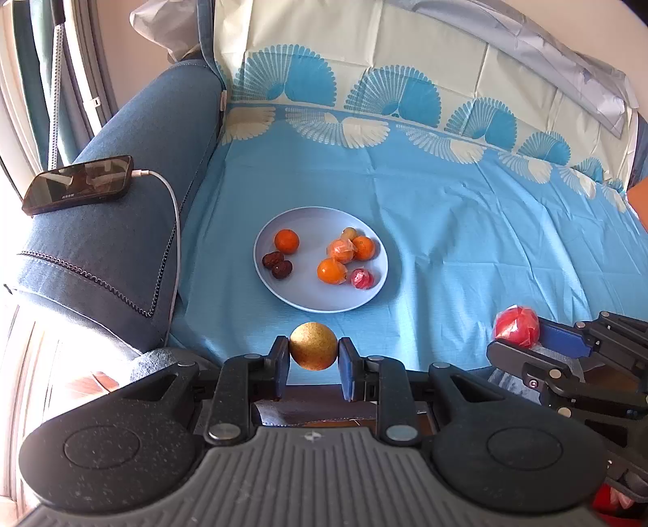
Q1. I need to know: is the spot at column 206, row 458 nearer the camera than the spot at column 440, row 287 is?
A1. Yes

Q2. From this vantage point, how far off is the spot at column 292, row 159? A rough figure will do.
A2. 60cm

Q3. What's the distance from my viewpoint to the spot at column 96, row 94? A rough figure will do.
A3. 55cm

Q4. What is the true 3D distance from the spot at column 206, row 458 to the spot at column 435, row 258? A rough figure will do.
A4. 49cm

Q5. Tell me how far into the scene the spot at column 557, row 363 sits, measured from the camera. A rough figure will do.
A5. 11cm

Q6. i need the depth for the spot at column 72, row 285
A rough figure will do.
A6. 22cm

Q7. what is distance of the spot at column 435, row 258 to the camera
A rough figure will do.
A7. 48cm

